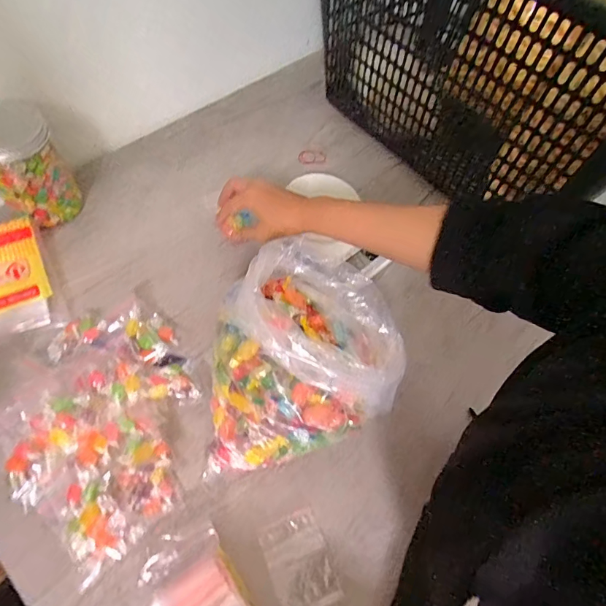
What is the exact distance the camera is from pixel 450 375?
512 mm

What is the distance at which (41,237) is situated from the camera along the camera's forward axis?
1.692 ft

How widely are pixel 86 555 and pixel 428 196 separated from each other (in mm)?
591

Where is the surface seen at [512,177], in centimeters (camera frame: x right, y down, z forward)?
(27.0, -16.2, 52.3)

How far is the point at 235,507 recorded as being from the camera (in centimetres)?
40.9

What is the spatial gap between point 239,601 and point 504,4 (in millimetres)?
613

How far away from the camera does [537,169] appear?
0.494 m

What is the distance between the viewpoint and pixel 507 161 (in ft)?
1.684

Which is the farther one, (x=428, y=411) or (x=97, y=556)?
(x=428, y=411)

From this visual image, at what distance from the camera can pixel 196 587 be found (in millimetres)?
360

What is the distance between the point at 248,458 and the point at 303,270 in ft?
0.671

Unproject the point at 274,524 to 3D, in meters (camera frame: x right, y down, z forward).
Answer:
(-0.028, 0.221, 0.405)

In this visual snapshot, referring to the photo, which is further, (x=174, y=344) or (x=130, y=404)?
(x=174, y=344)

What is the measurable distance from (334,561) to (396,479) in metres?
0.102

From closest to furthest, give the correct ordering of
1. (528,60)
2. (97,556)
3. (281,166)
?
(97,556), (528,60), (281,166)

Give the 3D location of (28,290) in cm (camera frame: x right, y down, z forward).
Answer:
(-32.8, -1.5, 48.4)

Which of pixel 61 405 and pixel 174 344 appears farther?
pixel 174 344

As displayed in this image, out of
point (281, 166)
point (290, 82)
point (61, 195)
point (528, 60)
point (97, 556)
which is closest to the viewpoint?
point (97, 556)

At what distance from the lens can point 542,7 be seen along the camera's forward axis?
37.2 cm

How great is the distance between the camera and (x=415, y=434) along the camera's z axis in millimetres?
478

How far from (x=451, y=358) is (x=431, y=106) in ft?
1.112

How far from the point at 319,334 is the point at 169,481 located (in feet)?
0.689

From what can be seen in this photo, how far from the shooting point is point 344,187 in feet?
1.963
